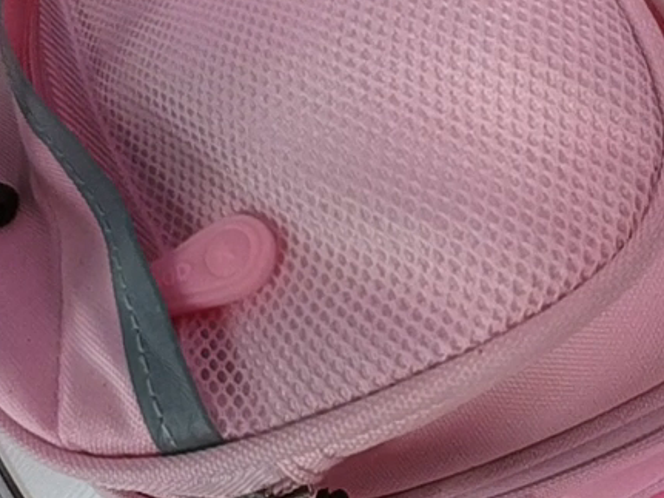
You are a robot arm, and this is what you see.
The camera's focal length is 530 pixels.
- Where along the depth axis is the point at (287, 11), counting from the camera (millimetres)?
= 85
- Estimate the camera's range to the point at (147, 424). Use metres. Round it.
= 0.08
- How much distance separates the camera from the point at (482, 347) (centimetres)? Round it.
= 7
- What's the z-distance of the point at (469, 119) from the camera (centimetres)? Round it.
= 8
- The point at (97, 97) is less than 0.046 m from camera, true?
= No.
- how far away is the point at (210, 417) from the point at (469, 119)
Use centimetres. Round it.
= 6
